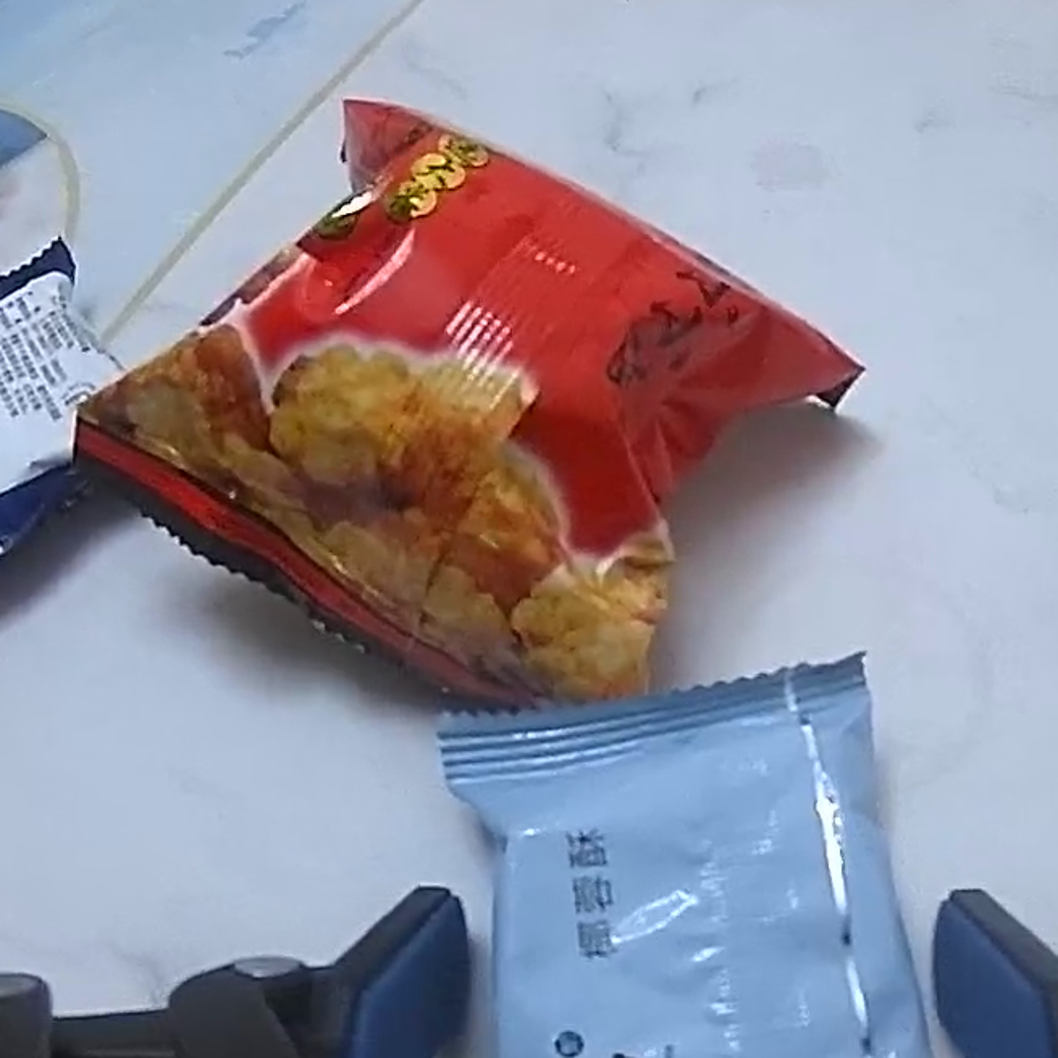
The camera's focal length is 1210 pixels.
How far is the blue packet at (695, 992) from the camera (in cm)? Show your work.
Physical size ≈ 5.2 cm
Opposite edges: (499, 1020), (910, 962)
Apparent size = sqrt((910 - 499)^2 + (1020 - 962)^2) = 415 px
Depth = focal length * physical size / apparent size = 1210 * 5.2 / 415 = 15.2 cm
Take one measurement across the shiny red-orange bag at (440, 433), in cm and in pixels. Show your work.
Physical size ≈ 7.2 cm
Opposite edges: (321, 615), (595, 199)
Apparent size = sqrt((595 - 321)^2 + (615 - 199)^2) = 498 px
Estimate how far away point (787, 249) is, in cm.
24.9
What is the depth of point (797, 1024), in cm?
14.2
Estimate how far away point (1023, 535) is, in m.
0.206
